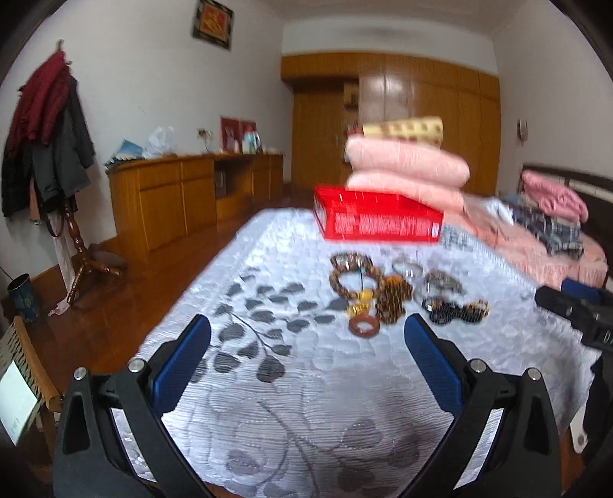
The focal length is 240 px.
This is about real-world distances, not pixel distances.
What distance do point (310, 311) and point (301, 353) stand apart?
5.8 cm

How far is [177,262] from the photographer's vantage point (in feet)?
4.34

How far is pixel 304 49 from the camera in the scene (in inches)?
112.90

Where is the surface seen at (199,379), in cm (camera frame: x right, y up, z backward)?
(-7.9, -9.3, -14.0)

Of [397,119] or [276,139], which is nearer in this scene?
[397,119]

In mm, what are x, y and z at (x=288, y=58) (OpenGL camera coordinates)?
(-337, 3295, -3002)

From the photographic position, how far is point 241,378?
148 millimetres

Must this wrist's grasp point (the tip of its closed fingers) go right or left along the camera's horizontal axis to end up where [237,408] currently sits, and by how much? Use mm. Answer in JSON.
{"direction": "left", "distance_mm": 46}

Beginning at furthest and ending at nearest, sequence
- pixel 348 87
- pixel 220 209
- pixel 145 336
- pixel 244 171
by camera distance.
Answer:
1. pixel 348 87
2. pixel 244 171
3. pixel 220 209
4. pixel 145 336

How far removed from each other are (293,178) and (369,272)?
4.28m

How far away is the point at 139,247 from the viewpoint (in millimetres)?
1314

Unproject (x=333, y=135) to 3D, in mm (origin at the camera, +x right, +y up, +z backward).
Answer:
(452, 2034, -3776)

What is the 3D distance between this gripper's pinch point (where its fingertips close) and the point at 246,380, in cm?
7.4

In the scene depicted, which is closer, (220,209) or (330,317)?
(330,317)

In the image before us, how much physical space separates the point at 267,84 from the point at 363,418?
3915 millimetres

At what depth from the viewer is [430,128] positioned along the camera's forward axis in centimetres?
97.0

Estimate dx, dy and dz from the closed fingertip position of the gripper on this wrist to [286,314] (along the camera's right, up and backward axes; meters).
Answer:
(-0.021, -0.026, -0.093)

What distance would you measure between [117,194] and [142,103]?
0.80 m

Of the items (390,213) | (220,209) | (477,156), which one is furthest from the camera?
(477,156)

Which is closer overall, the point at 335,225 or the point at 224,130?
the point at 335,225

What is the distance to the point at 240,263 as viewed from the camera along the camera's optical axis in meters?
0.32

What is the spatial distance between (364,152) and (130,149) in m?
1.57

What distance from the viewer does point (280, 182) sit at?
301.7 cm

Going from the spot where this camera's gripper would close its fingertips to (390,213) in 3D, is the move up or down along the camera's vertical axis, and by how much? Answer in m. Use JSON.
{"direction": "up", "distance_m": 0.103}

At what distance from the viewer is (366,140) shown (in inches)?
41.83

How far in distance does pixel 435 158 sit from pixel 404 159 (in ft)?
0.55

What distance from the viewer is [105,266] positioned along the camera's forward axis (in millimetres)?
991
